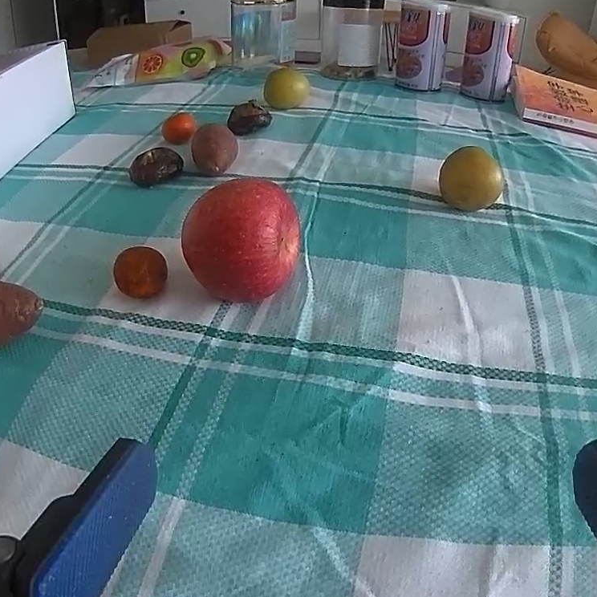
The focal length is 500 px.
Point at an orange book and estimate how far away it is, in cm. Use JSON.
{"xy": [544, 101], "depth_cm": 54.4}
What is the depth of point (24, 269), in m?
0.285
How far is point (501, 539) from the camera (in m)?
0.176
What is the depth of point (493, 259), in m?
0.321
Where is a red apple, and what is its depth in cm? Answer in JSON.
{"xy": [241, 235], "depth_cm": 23.4}
